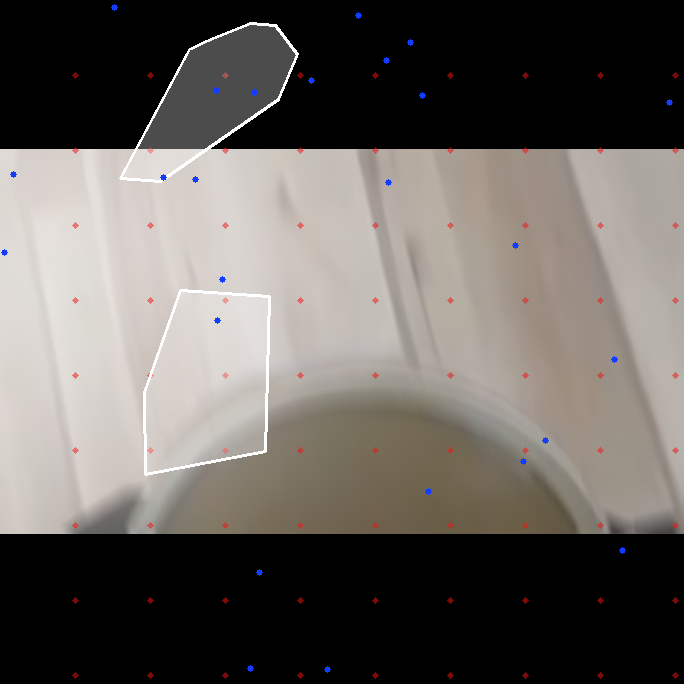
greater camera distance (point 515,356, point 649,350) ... Point 515,356.
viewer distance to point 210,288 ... 0.456 metres.
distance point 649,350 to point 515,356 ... 0.153 metres.
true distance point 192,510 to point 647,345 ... 0.233 metres.
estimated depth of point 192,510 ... 0.079 metres.
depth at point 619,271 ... 0.278 metres.
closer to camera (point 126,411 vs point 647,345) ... Point 647,345.
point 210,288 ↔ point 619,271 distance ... 0.259 metres.
